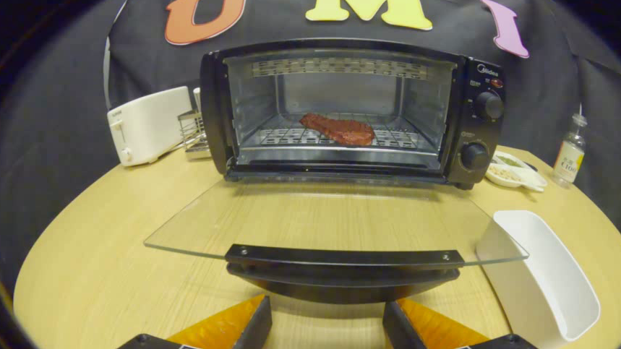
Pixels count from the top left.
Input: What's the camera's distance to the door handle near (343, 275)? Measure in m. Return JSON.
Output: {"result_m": 0.106}
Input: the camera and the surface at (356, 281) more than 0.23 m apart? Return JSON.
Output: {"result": false}
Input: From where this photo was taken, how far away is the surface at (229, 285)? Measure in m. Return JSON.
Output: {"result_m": 0.148}
